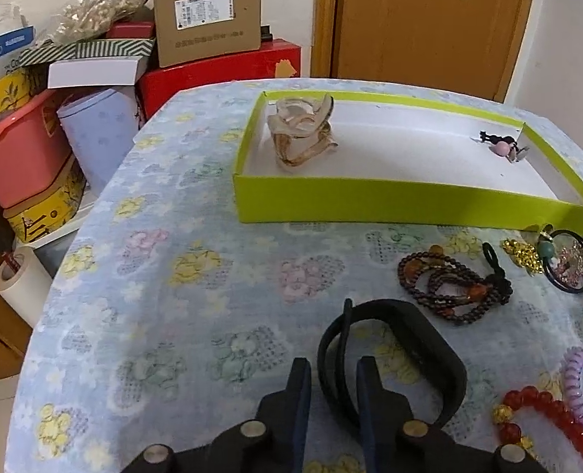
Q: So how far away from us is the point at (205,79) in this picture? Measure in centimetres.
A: 68.0 centimetres.
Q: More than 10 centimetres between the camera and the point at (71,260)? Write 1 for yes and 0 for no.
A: 1
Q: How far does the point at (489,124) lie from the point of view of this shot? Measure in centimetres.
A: 27.4 centimetres.
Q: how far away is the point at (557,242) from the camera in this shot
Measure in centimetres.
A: 17.9 centimetres.
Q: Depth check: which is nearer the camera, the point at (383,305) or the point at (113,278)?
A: The point at (383,305).
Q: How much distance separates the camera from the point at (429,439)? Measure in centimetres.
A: 6.1 centimetres.
